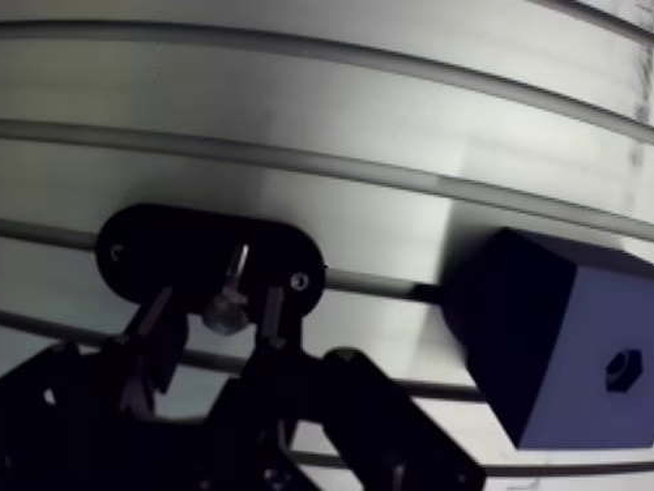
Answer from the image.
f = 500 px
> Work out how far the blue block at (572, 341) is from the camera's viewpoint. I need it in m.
0.160 meters
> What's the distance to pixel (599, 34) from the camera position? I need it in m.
0.203 meters
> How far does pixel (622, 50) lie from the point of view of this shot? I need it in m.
0.205 meters
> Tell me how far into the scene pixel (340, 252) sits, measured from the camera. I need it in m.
0.223 meters
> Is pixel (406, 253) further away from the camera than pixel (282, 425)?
Yep
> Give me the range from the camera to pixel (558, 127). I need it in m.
0.213 meters
